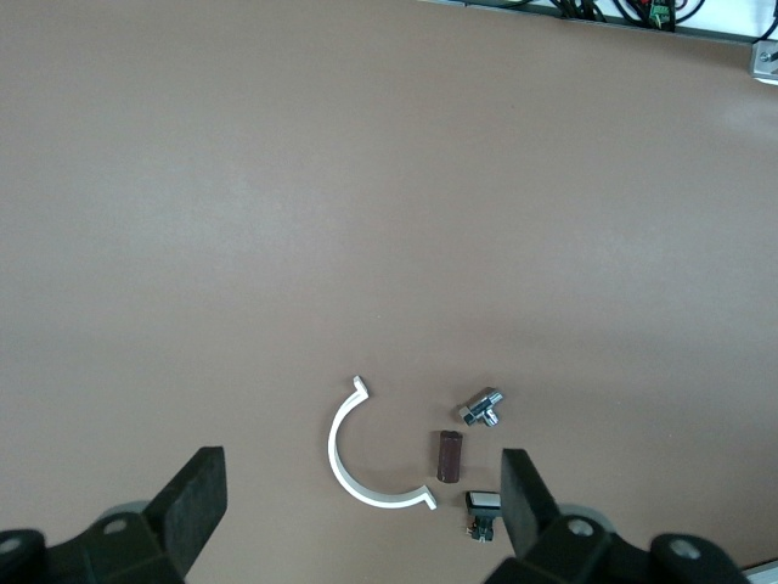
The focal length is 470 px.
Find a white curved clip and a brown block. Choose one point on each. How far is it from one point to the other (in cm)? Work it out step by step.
White curved clip: at (333, 451), depth ≈ 61.4 cm
Brown block: at (450, 456), depth ≈ 60.8 cm
Difference in the image plane ≈ 15.2 cm
Depth difference = 61.4 − 60.8 = 0.6 cm
Total distance = √(difference in the image plane² + depth difference²) = √(15.2² + 0.6²) = 15.2 cm
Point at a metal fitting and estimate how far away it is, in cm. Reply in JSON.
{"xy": [485, 408], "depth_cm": 61.1}
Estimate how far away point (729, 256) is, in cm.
62.3
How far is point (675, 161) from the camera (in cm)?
61.4
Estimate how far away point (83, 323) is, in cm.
61.2
